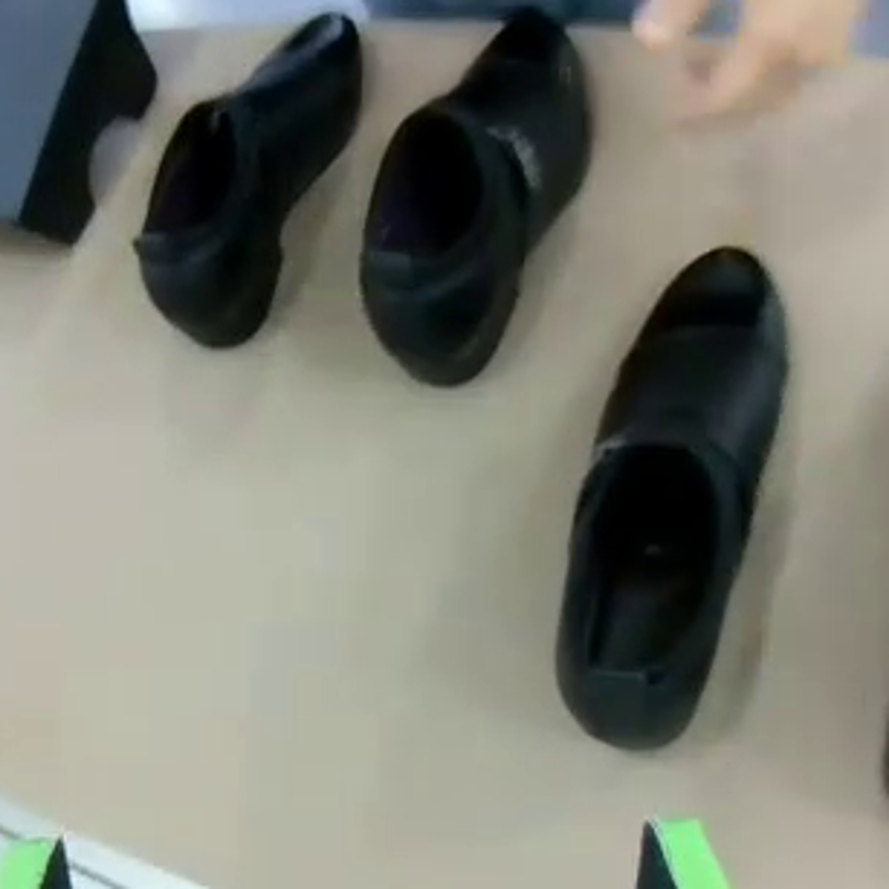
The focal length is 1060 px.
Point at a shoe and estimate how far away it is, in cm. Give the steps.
Location: (476, 175)
Endpoints: (389, 150), (546, 230)
Apparent span = sqrt((546 - 389)^2 + (230 - 150)^2) = 176 px
True span: about 9.8 cm
Depth = focal length * true span / apparent span = 1060 * 9.8 / 176 = 59.0 cm
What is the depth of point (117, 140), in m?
0.755
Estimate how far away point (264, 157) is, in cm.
59.6
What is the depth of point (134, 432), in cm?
65.6
